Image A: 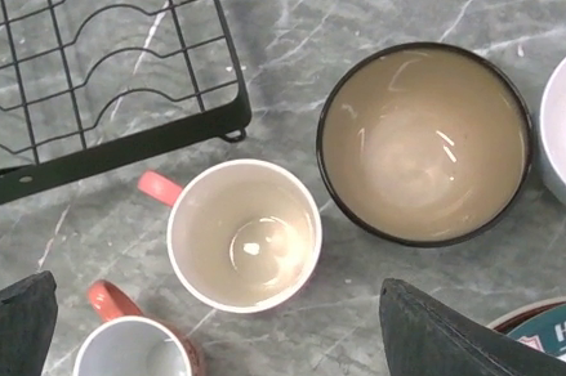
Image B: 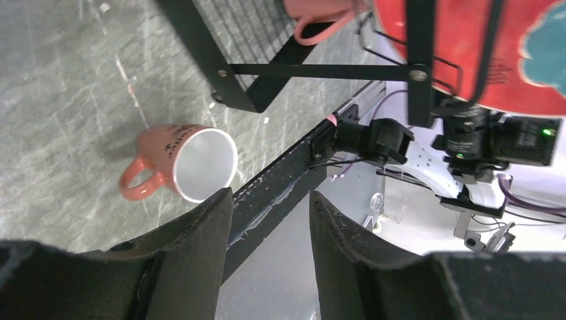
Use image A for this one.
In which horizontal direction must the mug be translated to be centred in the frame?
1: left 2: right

2

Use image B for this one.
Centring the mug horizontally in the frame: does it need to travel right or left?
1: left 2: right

2

